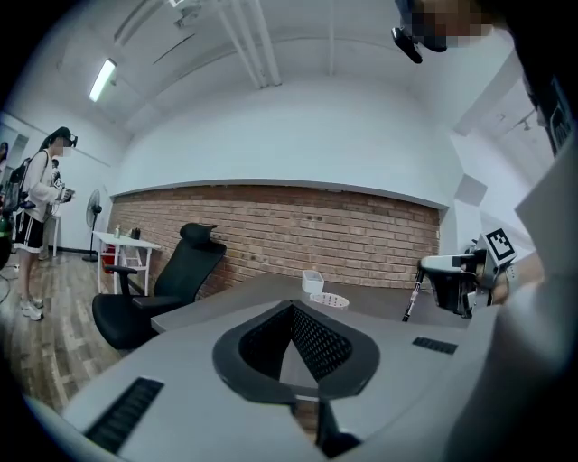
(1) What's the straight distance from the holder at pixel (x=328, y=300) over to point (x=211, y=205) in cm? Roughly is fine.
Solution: 127 cm
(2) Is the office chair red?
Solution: No, it's black
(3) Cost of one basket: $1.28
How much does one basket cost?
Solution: One basket costs $1.28.
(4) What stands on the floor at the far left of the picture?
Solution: It is a person wearing black shorts and a white top.
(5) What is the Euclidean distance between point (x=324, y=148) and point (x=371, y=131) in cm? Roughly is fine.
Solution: 47 cm
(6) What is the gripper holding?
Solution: Nothing
